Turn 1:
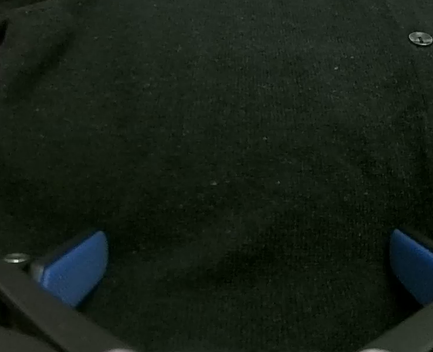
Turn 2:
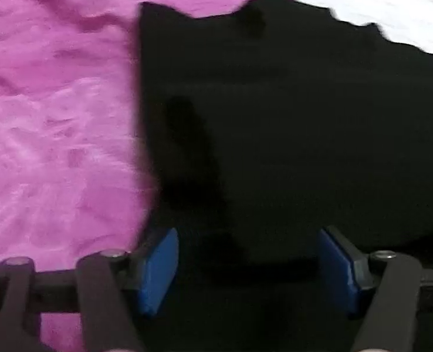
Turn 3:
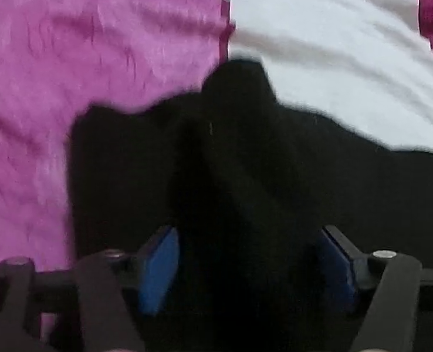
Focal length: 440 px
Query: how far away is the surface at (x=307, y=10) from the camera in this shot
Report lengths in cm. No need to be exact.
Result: approx. 47 cm
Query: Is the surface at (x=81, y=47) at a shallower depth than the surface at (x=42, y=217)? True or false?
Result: false
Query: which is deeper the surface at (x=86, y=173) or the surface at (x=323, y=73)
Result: the surface at (x=323, y=73)
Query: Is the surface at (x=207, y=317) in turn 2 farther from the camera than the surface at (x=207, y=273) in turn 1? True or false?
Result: true
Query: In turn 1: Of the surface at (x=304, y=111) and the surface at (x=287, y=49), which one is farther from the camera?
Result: the surface at (x=287, y=49)
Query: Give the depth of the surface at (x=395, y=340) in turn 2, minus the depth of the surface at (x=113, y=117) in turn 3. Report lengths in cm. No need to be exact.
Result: -16 cm
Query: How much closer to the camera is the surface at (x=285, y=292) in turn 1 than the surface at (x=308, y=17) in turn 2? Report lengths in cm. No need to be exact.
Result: 20 cm
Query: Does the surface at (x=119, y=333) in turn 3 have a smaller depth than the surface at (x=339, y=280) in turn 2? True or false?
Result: true
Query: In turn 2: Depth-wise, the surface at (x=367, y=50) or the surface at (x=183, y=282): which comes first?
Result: the surface at (x=183, y=282)
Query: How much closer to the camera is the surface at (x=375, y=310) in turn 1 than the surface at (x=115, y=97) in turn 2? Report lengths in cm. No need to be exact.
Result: 13 cm
